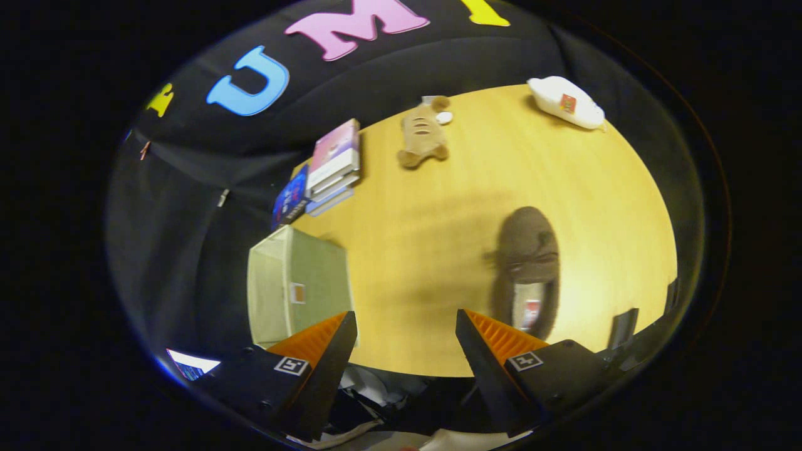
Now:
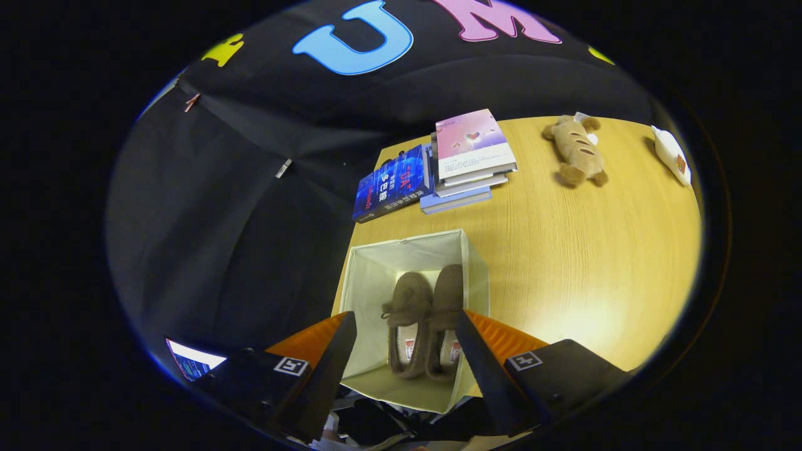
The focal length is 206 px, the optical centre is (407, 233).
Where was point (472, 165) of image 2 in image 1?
[327, 173]
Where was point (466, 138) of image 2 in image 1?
[328, 151]
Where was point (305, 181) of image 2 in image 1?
[242, 205]
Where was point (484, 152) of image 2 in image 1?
[335, 160]
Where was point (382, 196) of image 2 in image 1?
[284, 209]
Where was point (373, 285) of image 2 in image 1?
[273, 274]
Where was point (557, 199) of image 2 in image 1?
[401, 183]
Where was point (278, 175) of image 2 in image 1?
[220, 204]
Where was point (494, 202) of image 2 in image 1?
[355, 197]
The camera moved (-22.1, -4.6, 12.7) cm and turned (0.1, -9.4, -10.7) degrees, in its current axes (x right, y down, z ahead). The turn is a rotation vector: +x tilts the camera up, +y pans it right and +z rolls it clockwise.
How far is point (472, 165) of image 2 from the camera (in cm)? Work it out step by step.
In image 1: (327, 173)
Lens distortion: too large to triangulate
Estimated depth ≈ 36.6 cm
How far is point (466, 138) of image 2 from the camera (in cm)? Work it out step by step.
In image 1: (328, 151)
Lens distortion: too large to triangulate
Estimated depth ≈ 41.0 cm
